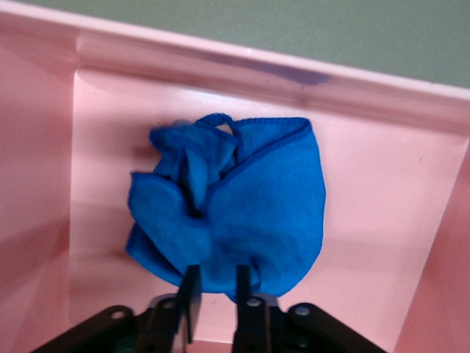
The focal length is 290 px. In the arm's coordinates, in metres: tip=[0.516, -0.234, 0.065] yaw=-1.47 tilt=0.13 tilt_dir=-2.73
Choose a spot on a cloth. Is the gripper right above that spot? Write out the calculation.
Cloth: at (228, 200)
Where the gripper would land: (218, 264)
Error right in the image ≈ 0.007 m
Error up in the image ≈ 0.037 m
Image right, in the arm's axes = (cos(yaw), sin(yaw)) = (cos(-1.47), sin(-1.47)) = (0.101, -0.995)
Image up, in the arm's axes = (-sin(yaw), cos(yaw)) = (0.995, 0.101)
Move = error right · image right + error up · image up = 0.007 · (0.101, -0.995) + 0.037 · (0.995, 0.101) = (0.038, -0.003) m
New position = tip + move = (0.516, -0.234) + (0.038, -0.003) = (0.554, -0.237) m
Distance to move = √(0.038² + (-0.003)²) = 0.038 m
Lined up (within 0.02 m)? 0.038 ≥ 0.02, so no
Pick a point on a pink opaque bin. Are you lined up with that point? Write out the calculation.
Pink opaque bin: at (89, 84)
Where the gripper would land: (218, 264)
Error right in the image ≈ -0.087 m
Error up in the image ≈ 0.114 m
Image right, in the arm's axes = (cos(yaw), sin(yaw)) = (cos(-1.47), sin(-1.47)) = (0.101, -0.995)
Image up, in the arm's axes = (-sin(yaw), cos(yaw)) = (0.995, 0.101)
Move = error right · image right + error up · image up = -0.087 · (0.101, -0.995) + 0.114 · (0.995, 0.101) = (0.105, 0.098) m
New position = tip + move = (0.516, -0.234) + (0.105, 0.098) = (0.621, -0.136) m
Distance to move = √(0.105² + 0.098²) = 0.144 m
Lined up (within 0.02 m)? 0.144 ≥ 0.02, so no
